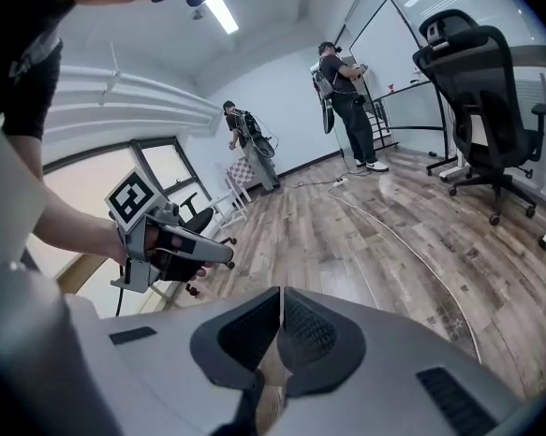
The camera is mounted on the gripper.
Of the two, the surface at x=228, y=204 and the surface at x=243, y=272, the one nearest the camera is the surface at x=243, y=272.
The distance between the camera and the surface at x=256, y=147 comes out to 2.3 m.
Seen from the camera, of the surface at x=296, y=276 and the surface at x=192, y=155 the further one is the surface at x=192, y=155.
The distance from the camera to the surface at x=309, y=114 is 2.6 m.
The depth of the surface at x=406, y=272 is 0.4 m.
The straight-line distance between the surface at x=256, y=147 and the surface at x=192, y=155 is 1.3 m.
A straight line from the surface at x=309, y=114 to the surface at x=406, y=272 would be 3.3 m long.
